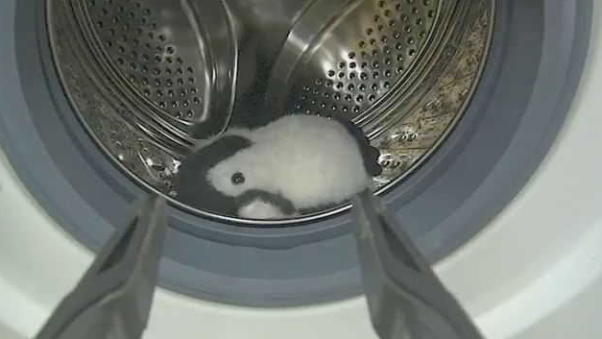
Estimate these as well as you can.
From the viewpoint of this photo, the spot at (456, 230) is 32 cm away.
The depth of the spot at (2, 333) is 32 cm.
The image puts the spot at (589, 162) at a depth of 31 cm.
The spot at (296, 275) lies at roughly 35 cm from the camera.
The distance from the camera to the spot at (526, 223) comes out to 33 cm.
